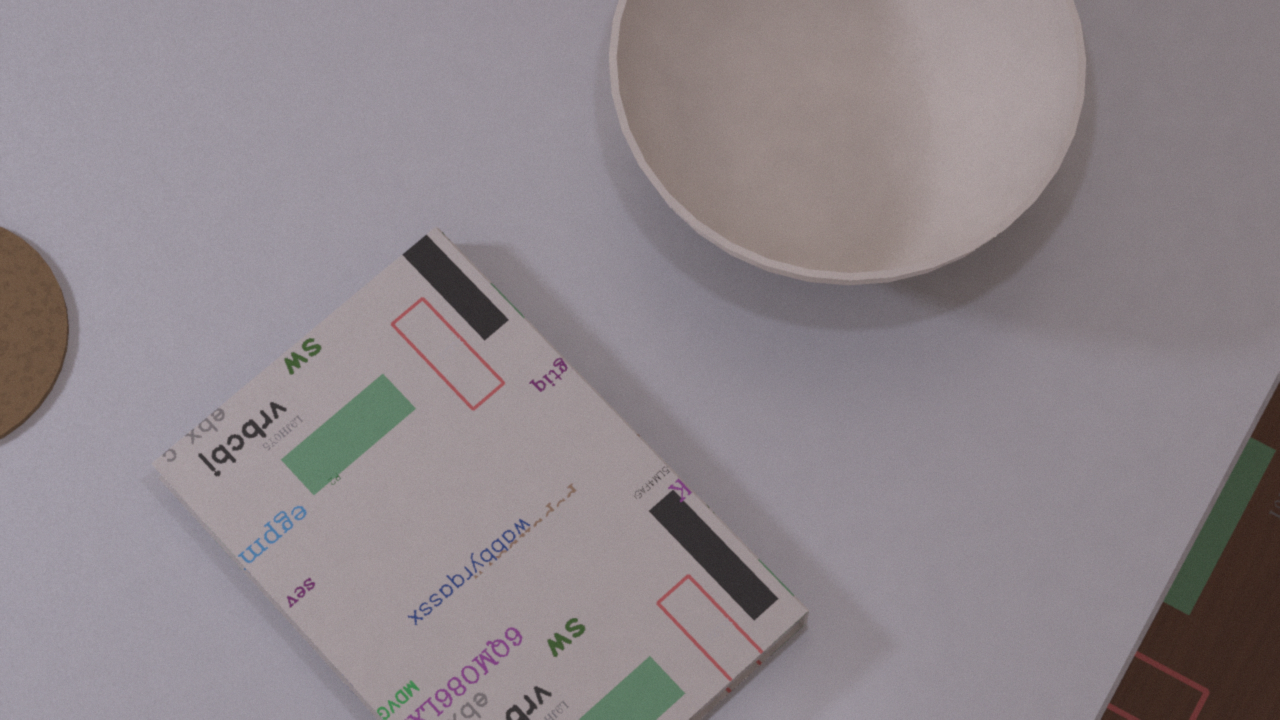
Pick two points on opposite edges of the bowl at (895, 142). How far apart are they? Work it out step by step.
Actual size ~ 17.0 cm
Opposite edges: (628, 142), (1070, 142)
Size in pixels = 1070 - 628 = 442 px
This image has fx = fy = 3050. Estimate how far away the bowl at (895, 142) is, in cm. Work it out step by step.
Distance = focal length * actual size / size in pixels = 3050 * 17.0 / 442 = 117.3 cm
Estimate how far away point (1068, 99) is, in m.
1.186
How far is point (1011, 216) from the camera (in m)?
1.160
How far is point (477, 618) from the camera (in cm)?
115.5
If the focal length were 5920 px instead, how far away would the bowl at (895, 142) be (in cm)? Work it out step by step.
Distance = focal length * actual size / size in pixels = 5920 * 17.0 / 442 = 227.7 cm
